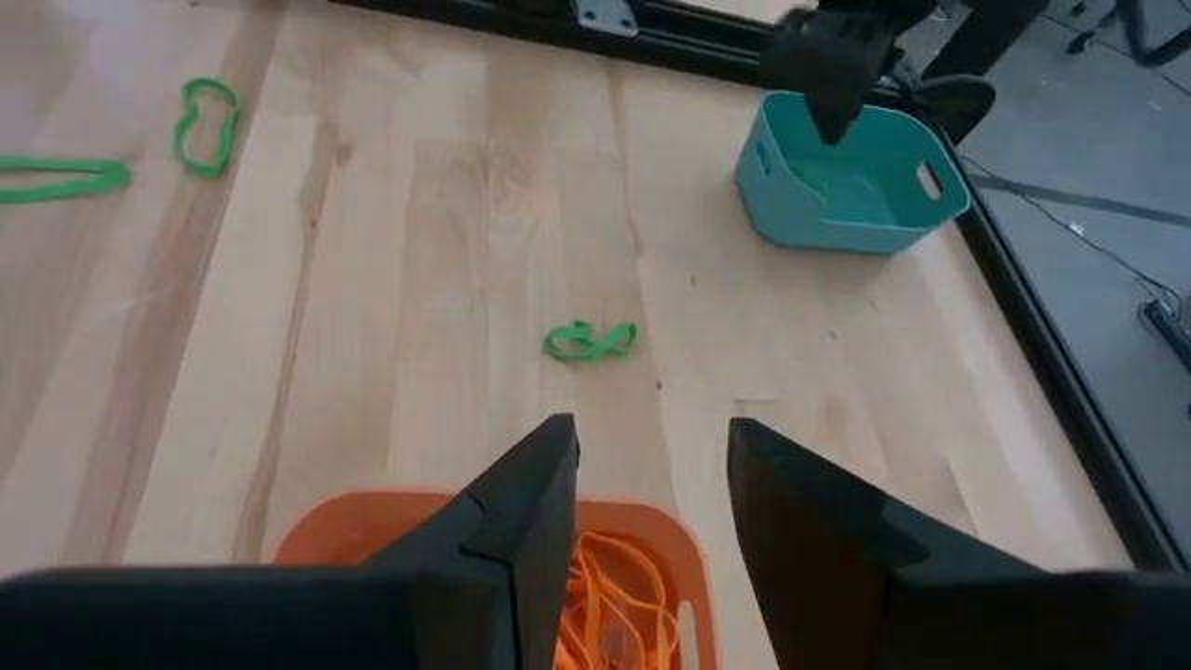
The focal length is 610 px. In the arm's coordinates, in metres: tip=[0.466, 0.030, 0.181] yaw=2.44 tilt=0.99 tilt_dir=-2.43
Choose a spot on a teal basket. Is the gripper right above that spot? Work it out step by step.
Teal basket: at (842, 198)
Spot straight below the gripper: (522, 624)
Offset right in the picture ≈ 0.231 m
Offset up in the picture ≈ 0.320 m
Picture right, in the arm's axes = (cos(yaw), sin(yaw)) = (cos(2.44), sin(2.44)) = (-0.764, 0.645)
Picture up, in the arm's axes = (-sin(yaw), cos(yaw)) = (-0.645, -0.764)
Move = offset right × picture right + offset up × picture up = 0.231 × (-0.764, 0.645) + 0.320 × (-0.645, -0.764) = (-0.383, -0.095) m
New position = tip + move = (0.466, 0.030) + (-0.383, -0.095) = (0.083, -0.065) m
Length of the move = √((-0.383)² + (-0.095)²) = 0.395 m
Lined up (within 0.02 m)? 0.395 ≥ 0.02, so no
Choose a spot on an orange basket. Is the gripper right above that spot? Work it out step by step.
Orange basket: at (361, 520)
Spot straight below the gripper: (522, 624)
Offset right in the picture ≈ -0.067 m
Offset up in the picture ≈ 0.026 m
Picture right, in the arm's axes = (cos(yaw), sin(yaw)) = (cos(2.44), sin(2.44)) = (-0.764, 0.645)
Picture up, in the arm's axes = (-sin(yaw), cos(yaw)) = (-0.645, -0.764)
Move = offset right × picture right + offset up × picture up = -0.067 × (-0.764, 0.645) + 0.026 × (-0.645, -0.764) = (0.034, -0.063) m
New position = tip + move = (0.466, 0.030) + (0.034, -0.063) = (0.500, -0.033) m
Length of the move = √(0.034² + (-0.063)²) = 0.072 m
Lined up (within 0.02 m)? 0.072 ≥ 0.02, so no
